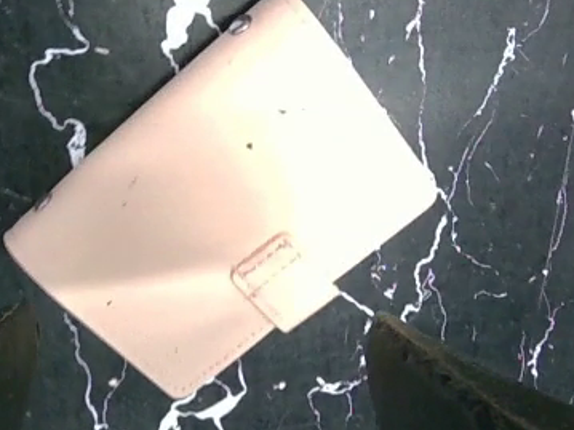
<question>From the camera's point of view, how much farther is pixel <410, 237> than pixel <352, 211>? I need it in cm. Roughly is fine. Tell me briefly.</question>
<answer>Approximately 3 cm.</answer>
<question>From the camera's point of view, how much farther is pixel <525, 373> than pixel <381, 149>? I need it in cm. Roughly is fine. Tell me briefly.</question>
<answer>Approximately 8 cm.</answer>
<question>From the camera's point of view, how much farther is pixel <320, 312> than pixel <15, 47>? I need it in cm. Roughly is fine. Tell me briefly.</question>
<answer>Approximately 6 cm.</answer>
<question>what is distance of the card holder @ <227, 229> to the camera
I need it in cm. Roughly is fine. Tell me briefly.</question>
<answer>18 cm.</answer>
